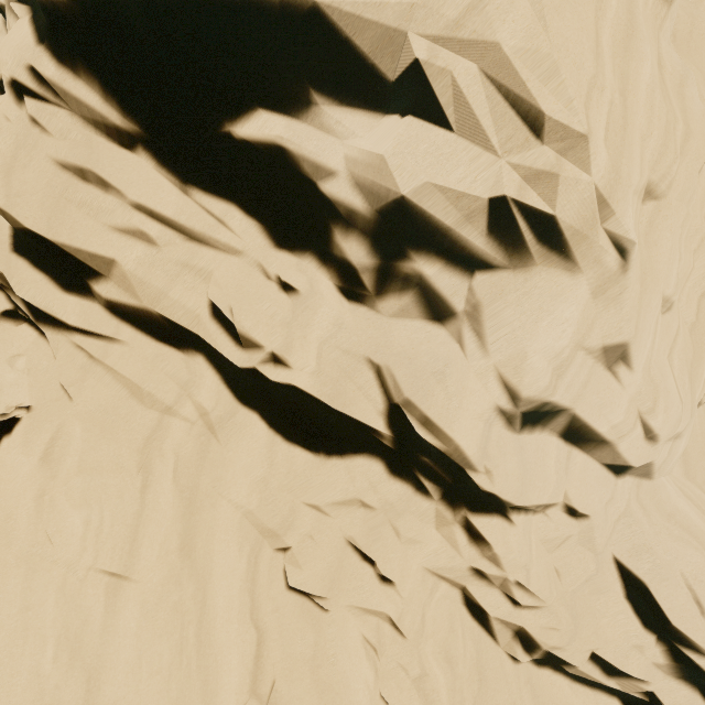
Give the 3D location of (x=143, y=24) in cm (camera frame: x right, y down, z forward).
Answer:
(-312, -490, 527)

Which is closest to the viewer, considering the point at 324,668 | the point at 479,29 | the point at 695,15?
the point at 479,29

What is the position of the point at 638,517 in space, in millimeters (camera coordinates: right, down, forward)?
(6481, 3734, 7992)

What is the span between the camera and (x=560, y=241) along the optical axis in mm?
5242

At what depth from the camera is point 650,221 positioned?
21.6 feet

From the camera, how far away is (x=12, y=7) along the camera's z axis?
6699 millimetres

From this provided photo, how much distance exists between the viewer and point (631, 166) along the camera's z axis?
538cm

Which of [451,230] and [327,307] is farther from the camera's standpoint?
[327,307]

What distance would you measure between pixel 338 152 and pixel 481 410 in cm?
496

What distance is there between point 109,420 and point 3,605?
3701 mm

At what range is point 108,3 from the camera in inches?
207

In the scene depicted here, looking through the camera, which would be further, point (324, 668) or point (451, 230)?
point (324, 668)

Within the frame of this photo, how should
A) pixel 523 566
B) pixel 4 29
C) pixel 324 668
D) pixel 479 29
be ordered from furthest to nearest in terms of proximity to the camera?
pixel 4 29, pixel 324 668, pixel 523 566, pixel 479 29

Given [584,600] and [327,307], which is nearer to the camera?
[327,307]

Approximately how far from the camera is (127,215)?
659 centimetres

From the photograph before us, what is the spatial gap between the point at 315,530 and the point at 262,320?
5209mm

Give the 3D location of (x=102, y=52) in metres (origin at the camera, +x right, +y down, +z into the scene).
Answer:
(-4.10, -4.94, 5.80)

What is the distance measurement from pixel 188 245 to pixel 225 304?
4.51ft

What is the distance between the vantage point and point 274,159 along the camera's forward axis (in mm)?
5871

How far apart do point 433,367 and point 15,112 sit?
9.16 meters

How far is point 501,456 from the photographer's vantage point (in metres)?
6.70

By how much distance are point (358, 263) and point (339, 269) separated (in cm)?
57

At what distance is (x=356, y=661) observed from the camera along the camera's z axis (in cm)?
832
